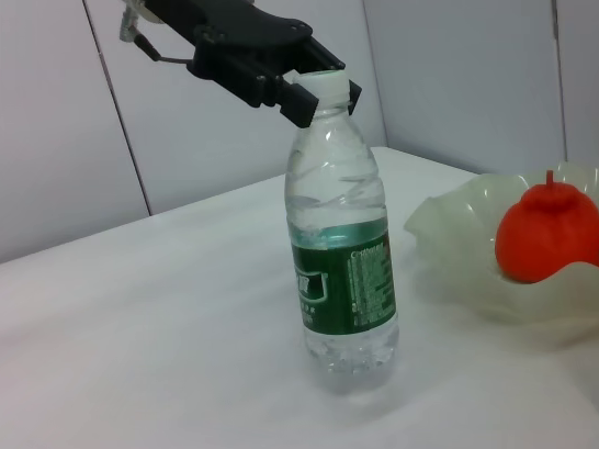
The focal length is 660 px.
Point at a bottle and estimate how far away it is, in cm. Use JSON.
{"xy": [335, 191], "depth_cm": 39.1}
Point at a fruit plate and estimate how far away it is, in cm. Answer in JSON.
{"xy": [453, 225], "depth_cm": 58.6}
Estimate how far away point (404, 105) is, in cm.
94.7
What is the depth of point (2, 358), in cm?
57.6
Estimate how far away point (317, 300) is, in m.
0.41
